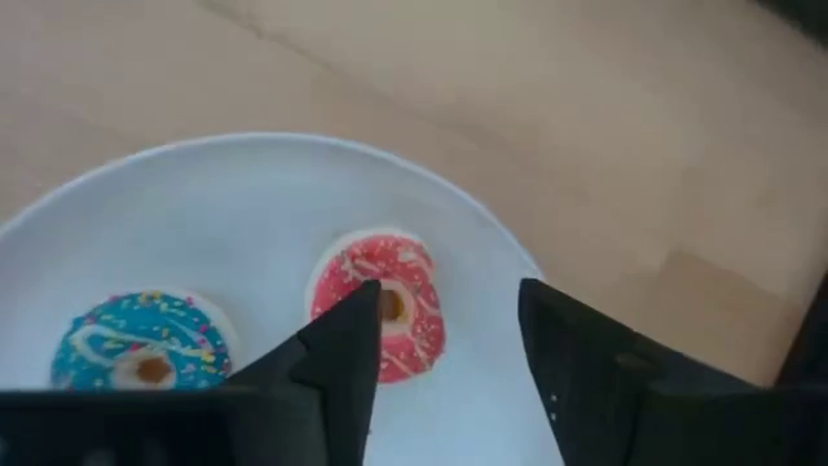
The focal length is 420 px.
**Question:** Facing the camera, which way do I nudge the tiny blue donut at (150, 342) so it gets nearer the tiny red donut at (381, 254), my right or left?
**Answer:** Left

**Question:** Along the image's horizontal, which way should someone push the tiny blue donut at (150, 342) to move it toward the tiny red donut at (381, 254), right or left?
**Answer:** Right

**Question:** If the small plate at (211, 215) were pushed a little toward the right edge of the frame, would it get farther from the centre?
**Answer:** No

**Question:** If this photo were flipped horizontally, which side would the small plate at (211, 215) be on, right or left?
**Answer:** Right

